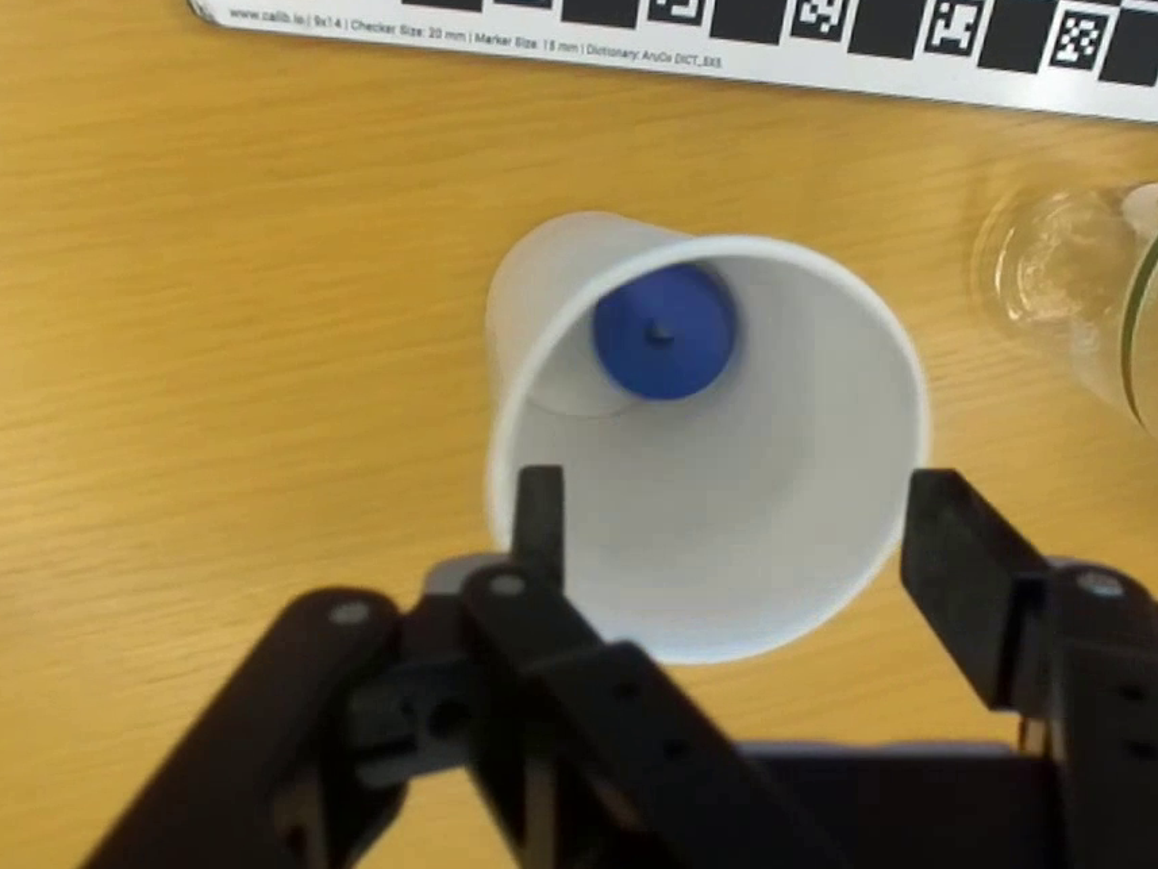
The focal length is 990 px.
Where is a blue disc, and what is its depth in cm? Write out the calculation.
Pixel: (666, 316)
Edges: (604, 367), (731, 303)
Size in the image = sqrt((731 - 604)^2 + (367 - 303)^2) = 142 px
Physical size ≈ 3.9 cm
Distance = focal length * physical size / size in the image = 990 * 3.9 / 142 = 27.2 cm
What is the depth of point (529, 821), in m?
0.106
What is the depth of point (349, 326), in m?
0.275
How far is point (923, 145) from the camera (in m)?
0.291
